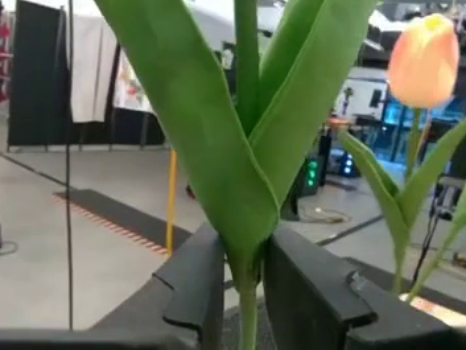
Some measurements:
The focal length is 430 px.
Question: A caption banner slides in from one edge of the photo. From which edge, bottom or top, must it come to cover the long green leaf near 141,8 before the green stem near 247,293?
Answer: top

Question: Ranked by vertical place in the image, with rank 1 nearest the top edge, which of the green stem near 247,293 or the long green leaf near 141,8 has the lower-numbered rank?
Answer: the long green leaf

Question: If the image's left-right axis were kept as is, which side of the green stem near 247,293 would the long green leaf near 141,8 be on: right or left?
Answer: left

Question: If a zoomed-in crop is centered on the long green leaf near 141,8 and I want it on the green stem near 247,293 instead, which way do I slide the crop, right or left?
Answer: right

